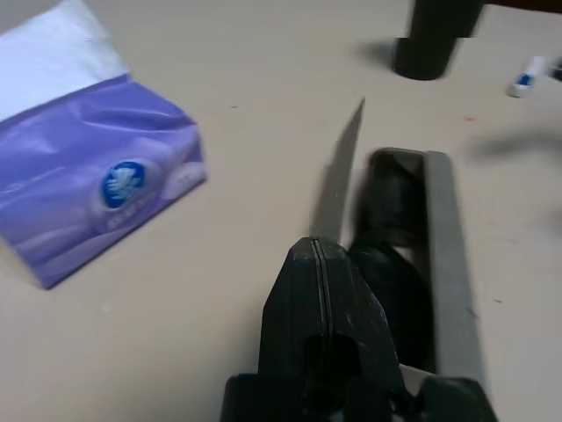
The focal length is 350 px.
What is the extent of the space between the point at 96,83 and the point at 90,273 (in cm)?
10.6

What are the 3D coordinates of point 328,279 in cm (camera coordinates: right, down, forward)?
(1.2, 1.7, 8.6)

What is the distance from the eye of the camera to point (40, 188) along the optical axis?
158 millimetres

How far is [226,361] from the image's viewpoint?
0.503ft

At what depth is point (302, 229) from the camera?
210 mm

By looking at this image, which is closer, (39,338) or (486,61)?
(39,338)

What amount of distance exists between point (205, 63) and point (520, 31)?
1.393 feet

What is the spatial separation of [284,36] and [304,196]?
31.3 cm

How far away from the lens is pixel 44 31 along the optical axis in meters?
0.18

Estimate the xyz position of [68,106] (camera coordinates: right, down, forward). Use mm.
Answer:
(-114, -57, 185)

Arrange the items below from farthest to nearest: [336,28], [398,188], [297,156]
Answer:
[336,28] → [297,156] → [398,188]

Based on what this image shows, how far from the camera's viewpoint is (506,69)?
0.38m

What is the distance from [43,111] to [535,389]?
10.42 inches

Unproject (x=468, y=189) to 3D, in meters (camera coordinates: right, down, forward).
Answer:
(0.128, -0.015, 0.235)

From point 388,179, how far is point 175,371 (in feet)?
0.50

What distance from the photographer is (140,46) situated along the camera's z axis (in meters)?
0.43

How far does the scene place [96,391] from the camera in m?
0.14

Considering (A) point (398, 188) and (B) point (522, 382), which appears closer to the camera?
(B) point (522, 382)

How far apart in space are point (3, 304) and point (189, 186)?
116 mm

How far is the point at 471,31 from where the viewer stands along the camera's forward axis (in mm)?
332

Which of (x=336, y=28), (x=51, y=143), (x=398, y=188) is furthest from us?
(x=336, y=28)

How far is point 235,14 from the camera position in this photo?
0.53 metres
